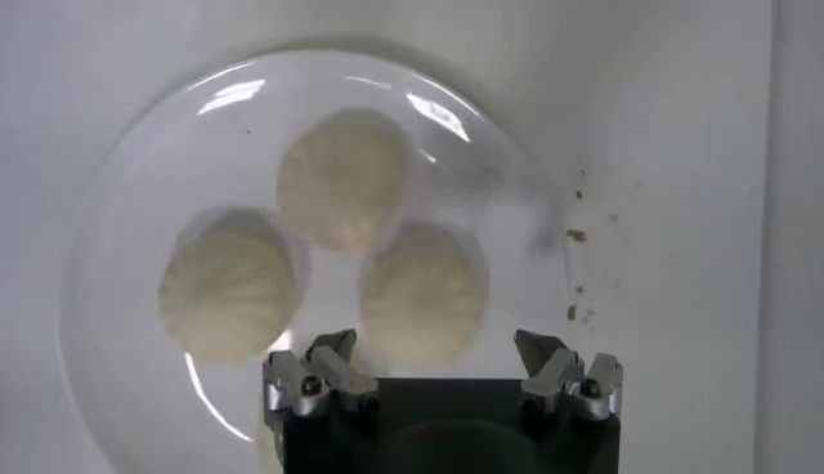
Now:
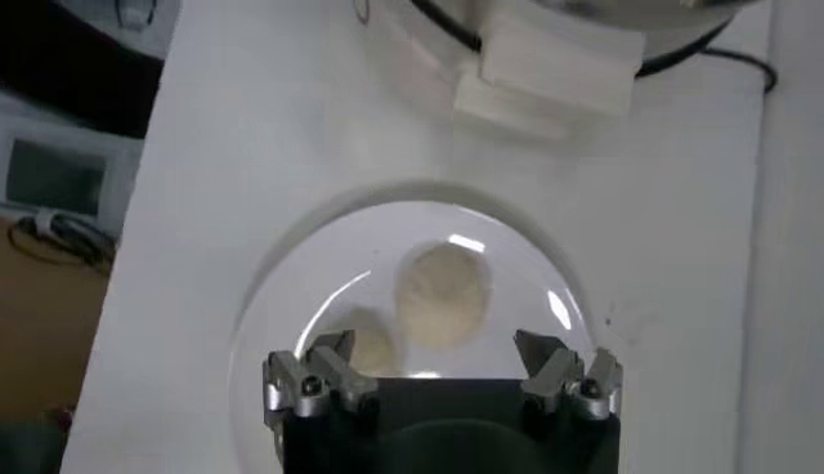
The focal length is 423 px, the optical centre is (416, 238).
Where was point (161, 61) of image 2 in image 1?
out of view
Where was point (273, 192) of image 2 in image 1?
[98, 70]
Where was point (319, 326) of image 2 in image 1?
[186, 242]
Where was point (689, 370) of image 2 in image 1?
[709, 248]
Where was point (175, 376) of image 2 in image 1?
[5, 329]
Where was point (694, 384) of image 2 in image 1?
[717, 267]
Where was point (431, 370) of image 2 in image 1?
[348, 284]
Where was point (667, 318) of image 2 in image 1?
[673, 182]
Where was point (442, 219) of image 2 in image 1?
[329, 72]
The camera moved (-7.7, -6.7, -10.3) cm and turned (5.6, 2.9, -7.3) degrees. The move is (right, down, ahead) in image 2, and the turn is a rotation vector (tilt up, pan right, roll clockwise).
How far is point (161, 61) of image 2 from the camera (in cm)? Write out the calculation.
Same point in image 1: out of view, so can't triangulate
Depth ~ 86.2 cm
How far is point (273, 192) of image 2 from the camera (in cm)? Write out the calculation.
Same point in image 1: (98, 70)
Lens distortion: small
Corrected for the turn = (98, 70) rotated by (-5.6, -2.9, 7.3) degrees = (98, 71)
Shift in x = 98 - 273 = -175 px
Pixels from centre = 98 - 416 = -318 px
Depth = (focal length * move right - pixels from centre * move ahead) / shift = (423 * (-7.7) - (-318) * (-10.3)) / (-175) = (-3257.1 - 3275.4) / (-175) = -6532.5 / (-175) = 37.3 cm
